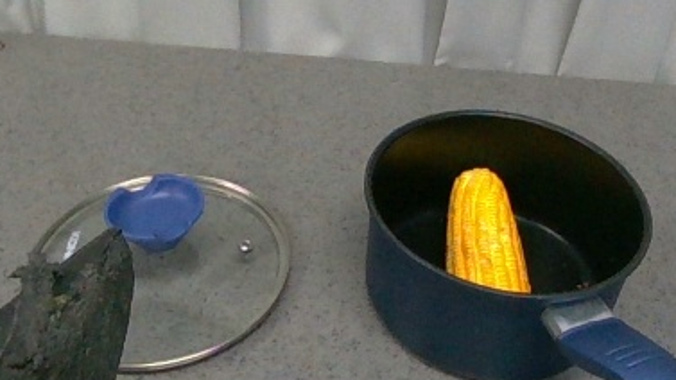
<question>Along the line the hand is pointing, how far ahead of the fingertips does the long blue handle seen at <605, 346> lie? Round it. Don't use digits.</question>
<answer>Sixteen centimetres</answer>
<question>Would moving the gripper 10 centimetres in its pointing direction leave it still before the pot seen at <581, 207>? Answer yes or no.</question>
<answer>Yes</answer>
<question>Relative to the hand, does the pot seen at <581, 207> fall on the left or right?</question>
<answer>Right</answer>
